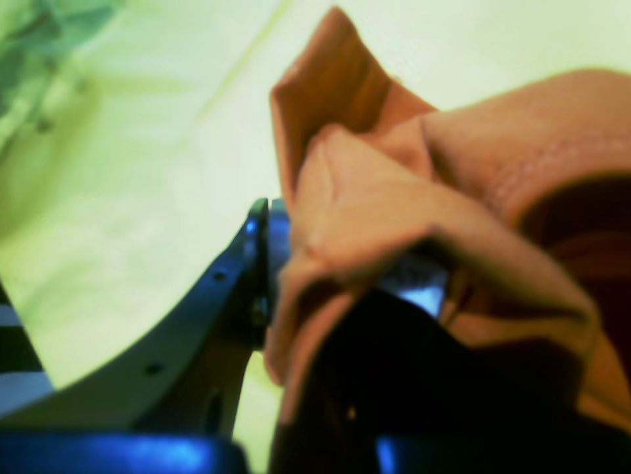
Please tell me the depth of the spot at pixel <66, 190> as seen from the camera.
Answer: 24.2 centimeters
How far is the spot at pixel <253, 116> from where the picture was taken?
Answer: 21.7 centimeters
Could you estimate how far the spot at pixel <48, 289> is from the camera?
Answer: 22.6 centimeters
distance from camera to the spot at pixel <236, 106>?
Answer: 22.2 centimeters
